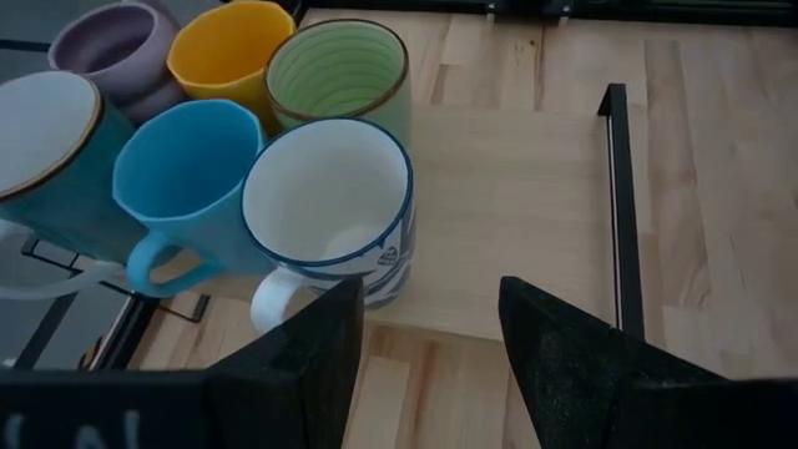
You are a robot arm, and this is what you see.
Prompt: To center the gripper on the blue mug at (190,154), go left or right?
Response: Left.

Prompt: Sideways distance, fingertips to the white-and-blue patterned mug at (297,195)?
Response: Left 65 mm.

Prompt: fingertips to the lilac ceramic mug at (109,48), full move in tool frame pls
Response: Left 221 mm, up 79 mm, forward 216 mm.

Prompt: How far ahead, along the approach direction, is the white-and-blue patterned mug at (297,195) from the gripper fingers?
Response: 106 mm.

